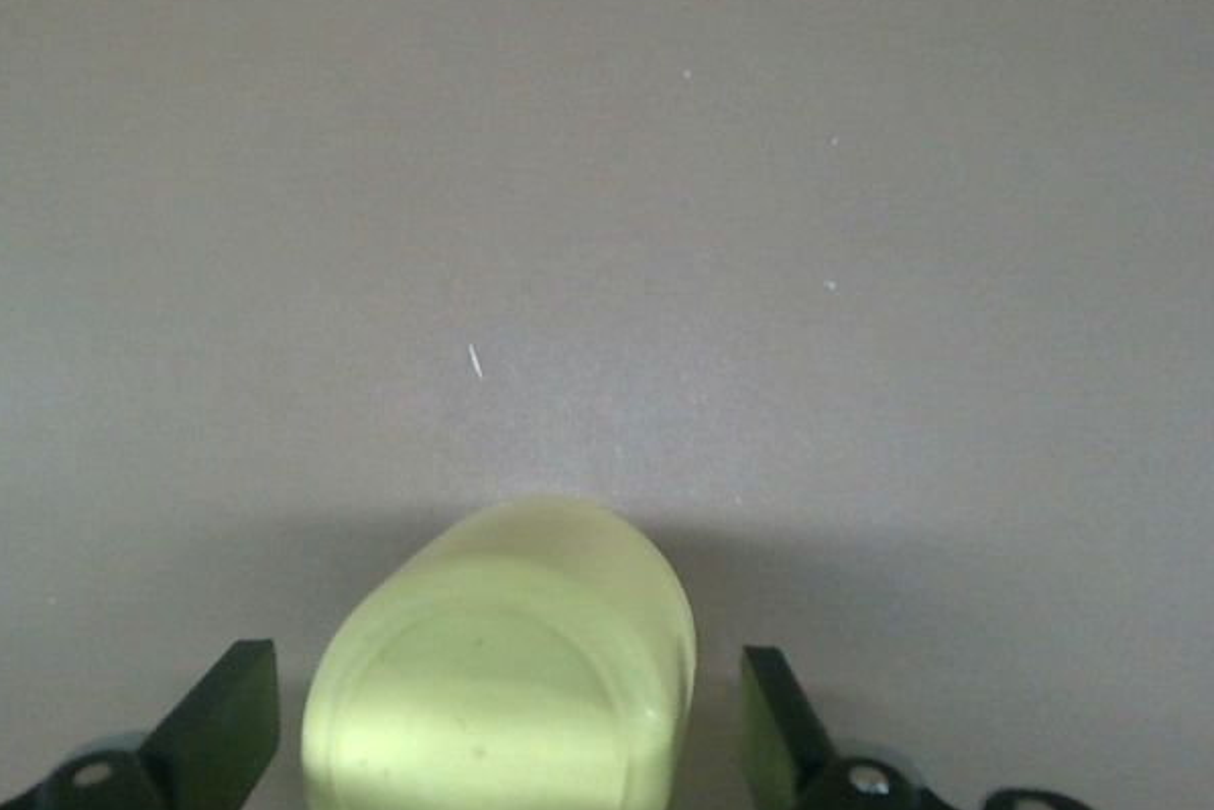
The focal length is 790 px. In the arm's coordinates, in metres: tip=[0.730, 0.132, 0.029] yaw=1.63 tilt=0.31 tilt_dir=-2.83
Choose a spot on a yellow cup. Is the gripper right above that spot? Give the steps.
Yellow cup: pixel (497, 707)
Going straight down, the gripper lands at: (516, 666)
Error right in the image ≈ 0.004 m
Error up in the image ≈ 0.002 m
Image right, in the arm's axes = (cos(yaw), sin(yaw)) = (cos(1.63), sin(1.63)) = (-0.059, 0.998)
Image up, in the arm's axes = (-sin(yaw), cos(yaw)) = (-0.998, -0.059)
Move = error right × image right + error up × image up = 0.004 × (-0.059, 0.998) + 0.002 × (-0.998, -0.059) = (-0.002, 0.004) m
Target = tip + move = (0.730, 0.132) + (-0.002, 0.004) = (0.728, 0.136) m
Distance to move = √((-0.002)² + 0.004²) = 0.004 m
Lined up (within 0.02 m)? 0.004 < 0.02, so yes
